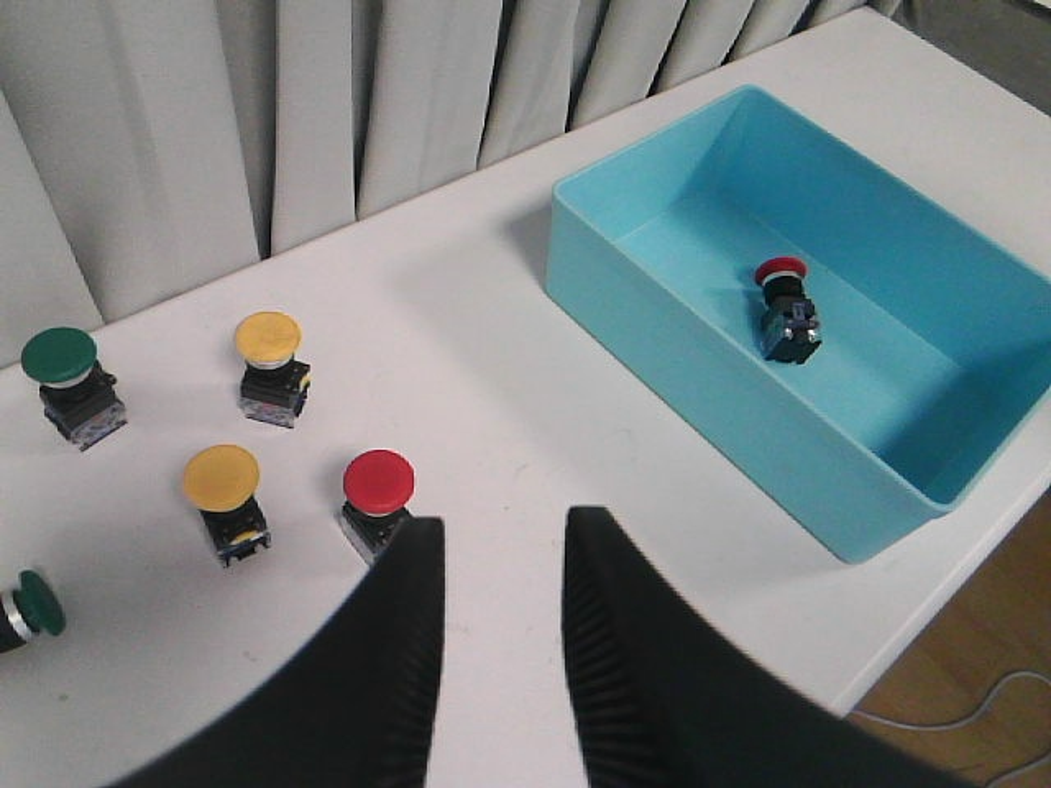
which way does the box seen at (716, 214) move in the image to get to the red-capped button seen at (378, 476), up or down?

Down.

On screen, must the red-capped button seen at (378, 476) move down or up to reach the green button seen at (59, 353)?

Up.

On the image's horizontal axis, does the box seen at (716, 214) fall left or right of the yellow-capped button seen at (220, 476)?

Right.

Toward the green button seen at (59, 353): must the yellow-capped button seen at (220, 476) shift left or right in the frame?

Left.

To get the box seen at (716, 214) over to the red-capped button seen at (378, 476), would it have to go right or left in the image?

Left.

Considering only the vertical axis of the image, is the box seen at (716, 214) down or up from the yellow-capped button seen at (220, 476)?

Up.

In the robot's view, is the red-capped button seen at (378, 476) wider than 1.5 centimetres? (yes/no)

Yes.

